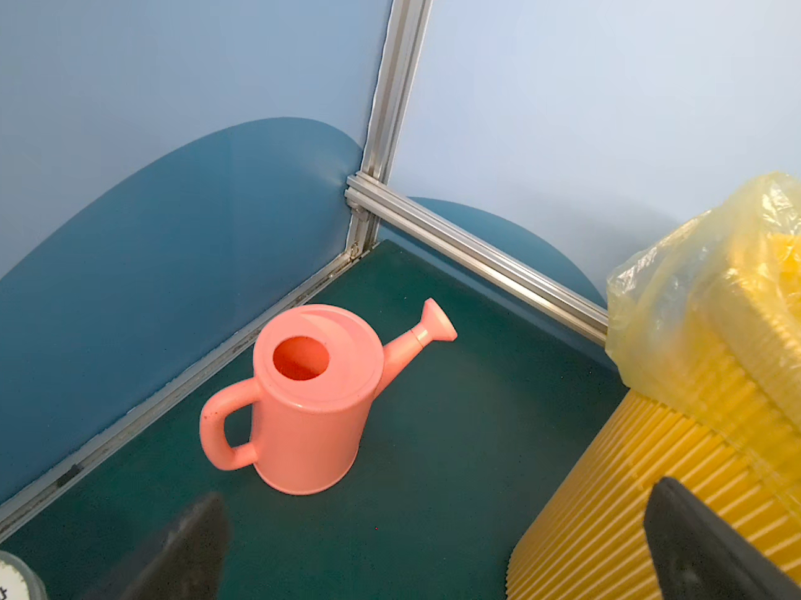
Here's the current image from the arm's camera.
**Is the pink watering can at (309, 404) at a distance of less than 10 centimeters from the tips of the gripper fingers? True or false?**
False

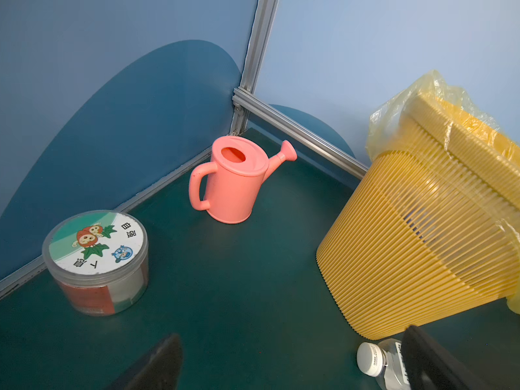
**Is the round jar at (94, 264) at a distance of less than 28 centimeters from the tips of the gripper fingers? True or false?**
True

